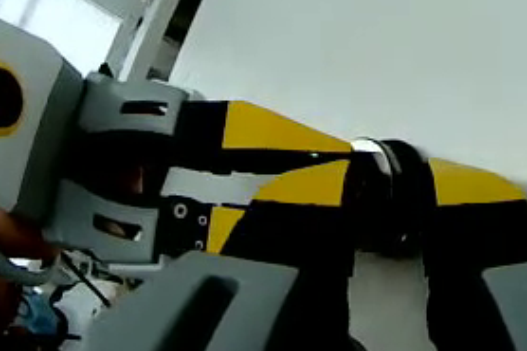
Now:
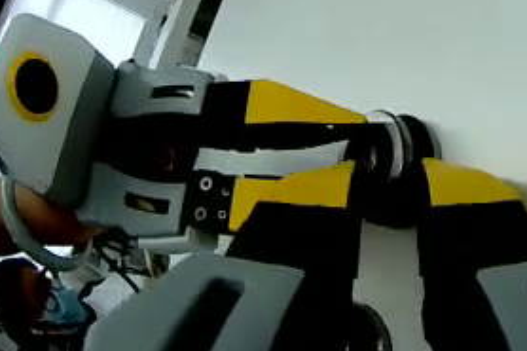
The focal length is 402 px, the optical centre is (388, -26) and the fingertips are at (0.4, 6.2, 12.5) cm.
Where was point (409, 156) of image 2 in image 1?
[397, 184]
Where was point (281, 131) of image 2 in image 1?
[261, 157]
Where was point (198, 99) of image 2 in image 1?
[171, 118]
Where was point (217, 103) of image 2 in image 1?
[191, 124]
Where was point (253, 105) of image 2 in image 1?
[230, 128]
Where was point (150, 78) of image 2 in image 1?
[120, 92]
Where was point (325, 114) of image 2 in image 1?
[307, 141]
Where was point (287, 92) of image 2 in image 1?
[267, 115]
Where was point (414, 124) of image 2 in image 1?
[401, 150]
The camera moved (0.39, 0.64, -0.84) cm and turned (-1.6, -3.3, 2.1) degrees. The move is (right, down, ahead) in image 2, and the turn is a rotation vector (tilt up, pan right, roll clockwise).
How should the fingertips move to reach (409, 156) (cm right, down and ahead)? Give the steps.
Match in image 1: (397, 184)
Lens distortion: too large to triangulate
Depth by eye ≈ 12.0 cm
Right of the camera ≈ 0.7 cm
Down from the camera ≈ 5.9 cm
Offset = (right, down, depth) - fingertips = (0.7, 5.9, 12.0) - (0.4, 6.2, 12.5) = (0.3, -0.3, -0.5) cm
Between the fingers? yes
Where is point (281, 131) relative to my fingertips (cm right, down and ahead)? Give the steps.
Match in image 1: (261, 157)
Lens distortion: too large to triangulate
Depth by eye ≈ 13.7 cm
Right of the camera ≈ -4.0 cm
Down from the camera ≈ 5.8 cm
Offset = (right, down, depth) - fingertips = (-4.0, 5.8, 13.7) - (0.4, 6.2, 12.5) = (-4.4, -0.4, 1.2) cm
Between the fingers? maybe
